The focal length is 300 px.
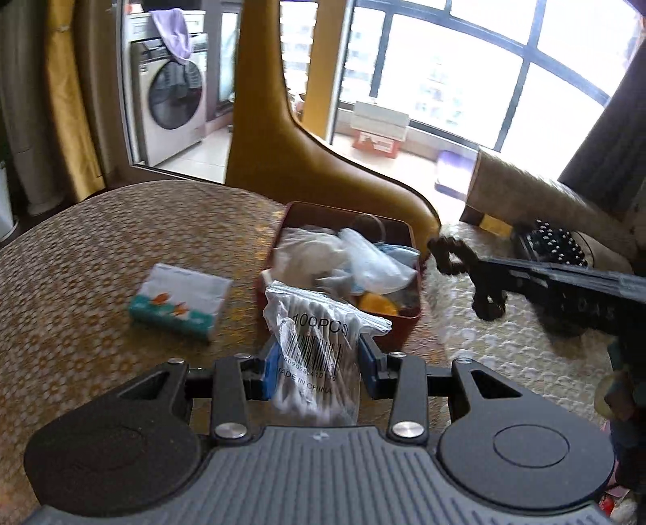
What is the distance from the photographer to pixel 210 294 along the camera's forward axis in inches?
13.63

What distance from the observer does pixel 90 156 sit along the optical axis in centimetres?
116.8

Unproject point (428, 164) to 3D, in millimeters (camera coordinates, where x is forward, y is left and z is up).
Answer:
(2140, -833, 798)

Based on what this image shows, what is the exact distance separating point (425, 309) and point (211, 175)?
1.617 meters

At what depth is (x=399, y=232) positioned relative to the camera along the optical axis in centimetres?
43.2

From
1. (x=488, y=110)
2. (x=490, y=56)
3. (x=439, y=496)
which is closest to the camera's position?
(x=439, y=496)

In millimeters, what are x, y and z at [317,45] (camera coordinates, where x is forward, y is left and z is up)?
(738, 9, 679)

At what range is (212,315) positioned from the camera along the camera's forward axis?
0.325 m

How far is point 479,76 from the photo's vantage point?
1.724m

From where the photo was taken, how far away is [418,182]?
1.909 m

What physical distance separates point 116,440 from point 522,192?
2.630 ft

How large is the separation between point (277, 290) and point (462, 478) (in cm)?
14.1

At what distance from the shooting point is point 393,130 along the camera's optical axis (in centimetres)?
198.4

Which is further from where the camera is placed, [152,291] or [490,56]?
[490,56]

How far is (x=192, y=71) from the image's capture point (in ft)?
4.984

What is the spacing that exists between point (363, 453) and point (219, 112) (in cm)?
256.3

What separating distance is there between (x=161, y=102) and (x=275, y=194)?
130.2 centimetres

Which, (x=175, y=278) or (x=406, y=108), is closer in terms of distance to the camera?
(x=175, y=278)

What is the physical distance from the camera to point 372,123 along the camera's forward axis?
1989mm

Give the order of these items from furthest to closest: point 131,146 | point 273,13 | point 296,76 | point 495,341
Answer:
point 296,76 → point 131,146 → point 273,13 → point 495,341

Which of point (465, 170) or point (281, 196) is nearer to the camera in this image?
point (281, 196)

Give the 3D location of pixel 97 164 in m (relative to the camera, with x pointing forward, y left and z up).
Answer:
(1.241, 1.202, 0.560)

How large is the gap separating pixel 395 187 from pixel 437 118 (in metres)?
1.832
